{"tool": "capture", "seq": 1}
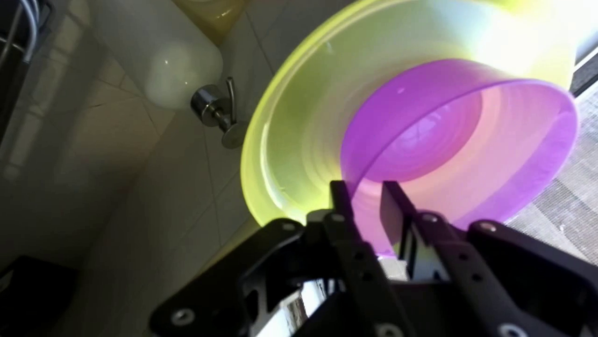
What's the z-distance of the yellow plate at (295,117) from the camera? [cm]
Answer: 17.4 cm
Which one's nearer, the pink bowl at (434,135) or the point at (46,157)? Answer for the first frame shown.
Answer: the pink bowl at (434,135)
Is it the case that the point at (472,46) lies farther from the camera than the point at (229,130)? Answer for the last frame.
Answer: no
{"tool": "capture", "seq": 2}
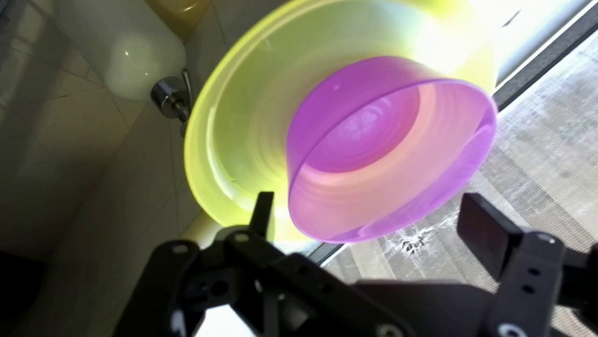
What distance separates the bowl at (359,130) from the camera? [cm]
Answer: 21.3 cm
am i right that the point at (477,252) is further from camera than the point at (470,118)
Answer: no
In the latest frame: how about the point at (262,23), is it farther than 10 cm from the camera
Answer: yes
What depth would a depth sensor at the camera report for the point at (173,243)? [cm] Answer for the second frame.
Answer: 10.7 cm
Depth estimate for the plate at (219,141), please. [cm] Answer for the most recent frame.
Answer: 19.2 cm
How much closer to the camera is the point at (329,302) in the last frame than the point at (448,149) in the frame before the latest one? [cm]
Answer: 13.0 cm
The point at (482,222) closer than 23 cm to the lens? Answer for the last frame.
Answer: yes
